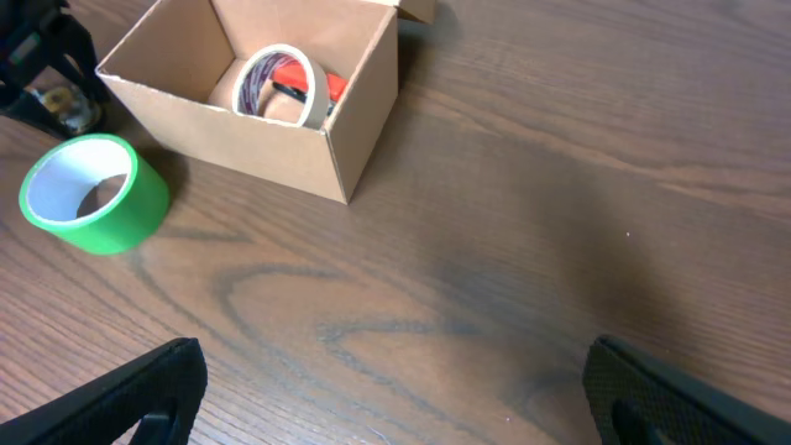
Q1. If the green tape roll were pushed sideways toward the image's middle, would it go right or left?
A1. right

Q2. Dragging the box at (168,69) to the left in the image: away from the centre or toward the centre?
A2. away from the centre

